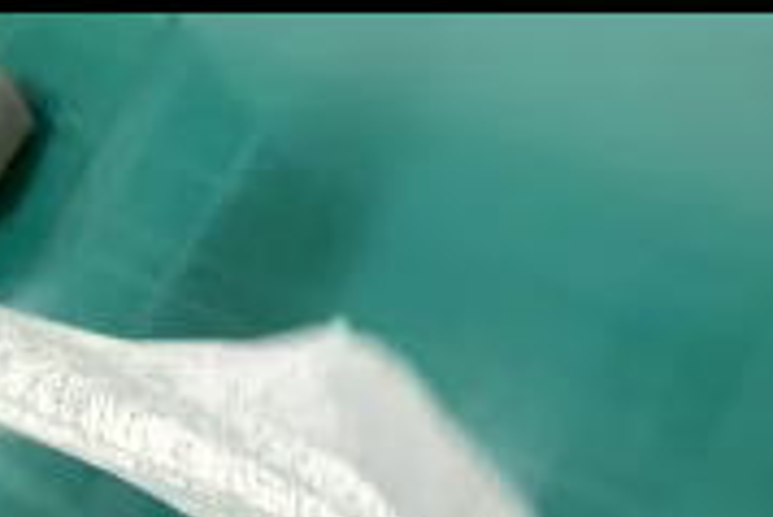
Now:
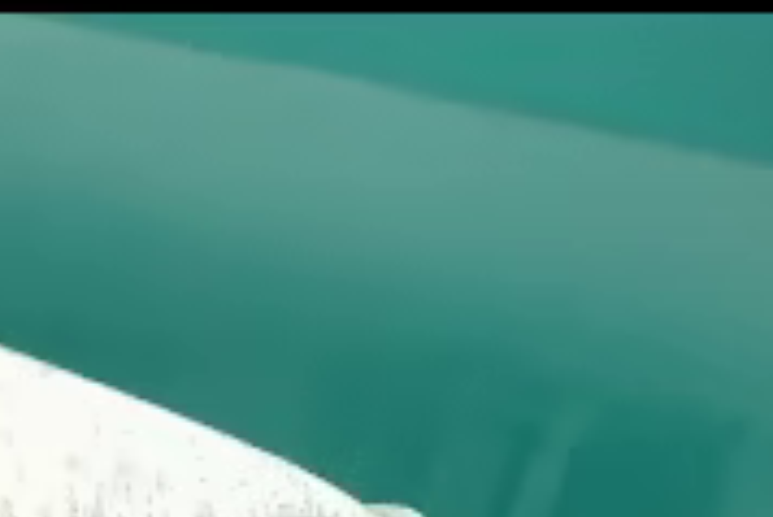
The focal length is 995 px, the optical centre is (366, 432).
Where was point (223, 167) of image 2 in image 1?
[475, 54]
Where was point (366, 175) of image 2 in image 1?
[649, 69]
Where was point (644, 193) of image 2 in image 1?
out of view
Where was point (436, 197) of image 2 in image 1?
[736, 101]
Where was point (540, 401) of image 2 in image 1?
out of view
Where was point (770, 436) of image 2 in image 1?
out of view
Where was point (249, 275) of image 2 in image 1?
[488, 190]
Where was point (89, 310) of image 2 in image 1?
[305, 220]
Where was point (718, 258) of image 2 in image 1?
out of view
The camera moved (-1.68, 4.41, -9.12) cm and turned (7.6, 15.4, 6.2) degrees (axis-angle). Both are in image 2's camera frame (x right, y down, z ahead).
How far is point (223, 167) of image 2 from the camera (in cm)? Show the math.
Match in image 1: (475, 54)
Lens distortion: small
With the camera's turn undone = (475, 54) rotated by (-7.6, -15.4, -6.2) degrees = (173, 201)
Parallax in x = 173 − 223 = -50 px
Pixels from centre = 173 − 366 = -193 px
Depth = (focal length × move right − pixels from centre × move ahead) ÷ parallax = (995 × (-1.68) − (-193) × (-9.12)) ÷ (-50) = (-1671.6 − 1760.16) ÷ (-50) = -3431.76 ÷ (-50) = 68.6 cm
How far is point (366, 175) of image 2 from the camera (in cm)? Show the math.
Match in image 1: (649, 69)
Lens distortion: small
With the camera's turn undone = (649, 69) rotated by (-7.6, -15.4, -6.2) degrees = (338, 210)
Parallax in y = 210 − 175 = 35 px
Pixels from centre = 210 − 432 = -222 px
Depth = (focal length × move down − pixels from centre × move ahead) ÷ parallax = (995 × 4.41 − (-222) × (-9.12)) ÷ 35 = (4387.95 − 2024.64) ÷ 35 = 2363.31 ÷ 35 = 67.5 cm
